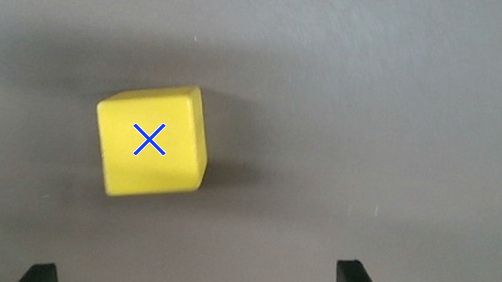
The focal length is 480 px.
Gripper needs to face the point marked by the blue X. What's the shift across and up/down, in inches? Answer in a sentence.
Correction is 1.2 inches left and 1.2 inches up.
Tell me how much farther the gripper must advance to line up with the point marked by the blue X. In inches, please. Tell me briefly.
Close to 3.6 inches.
